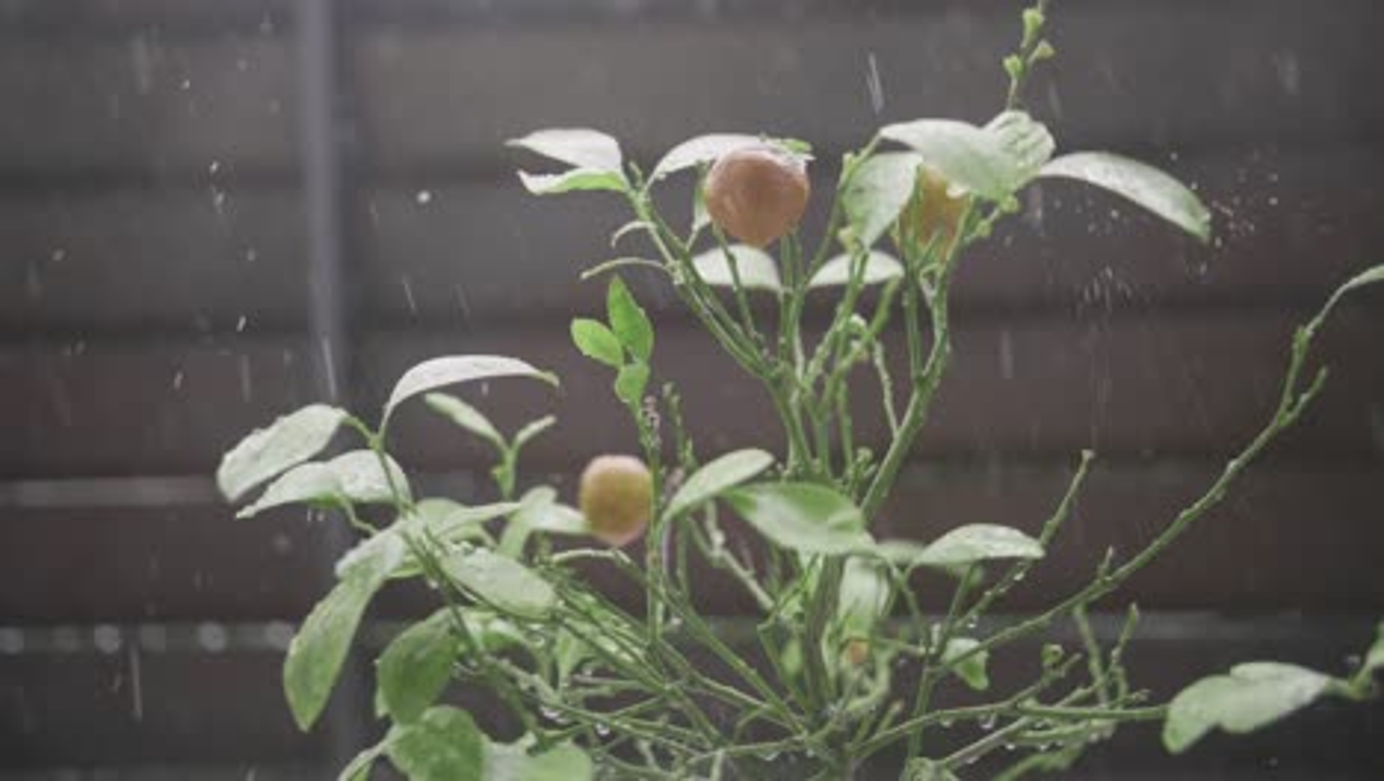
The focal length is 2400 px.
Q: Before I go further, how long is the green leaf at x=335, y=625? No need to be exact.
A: About 67 mm.
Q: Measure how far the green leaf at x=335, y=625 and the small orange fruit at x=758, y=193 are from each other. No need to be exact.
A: About 220 mm.
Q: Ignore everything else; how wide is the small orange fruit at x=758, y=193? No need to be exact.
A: About 35 mm.
